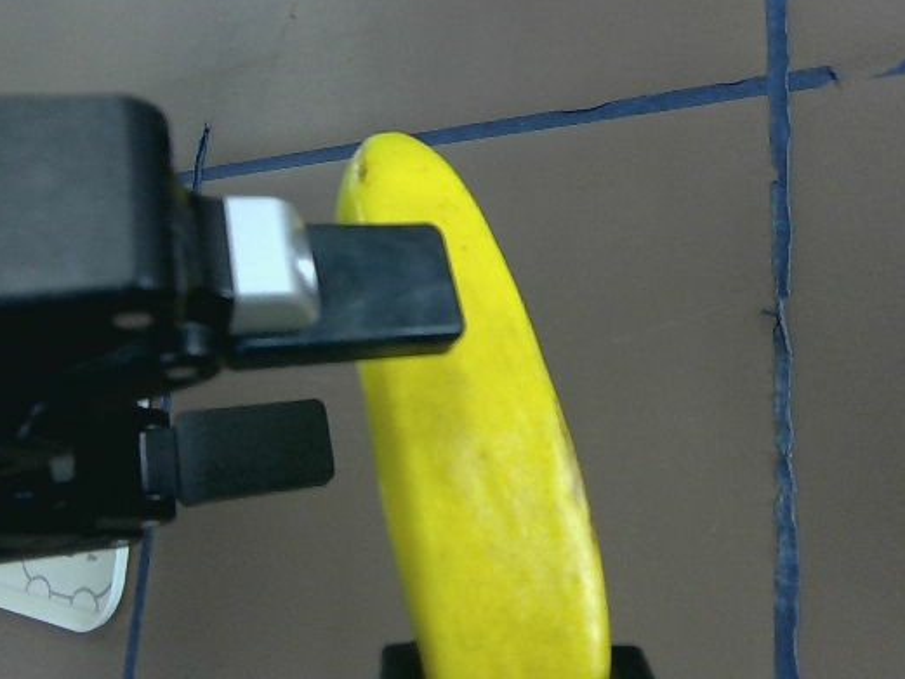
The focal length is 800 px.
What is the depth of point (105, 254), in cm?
9.1
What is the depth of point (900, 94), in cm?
35.2
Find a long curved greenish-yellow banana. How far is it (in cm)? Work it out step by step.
Position in the image: (482, 487)
Endpoints: (372, 433), (555, 392)
Size in pixels = √((555 - 372)² + (433 - 392)²) = 188 px
True size ≈ 3.3 cm
Depth = focal length × true size / size in pixels = 800 × 3.3 / 188 = 14.0 cm
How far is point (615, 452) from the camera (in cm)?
38.5
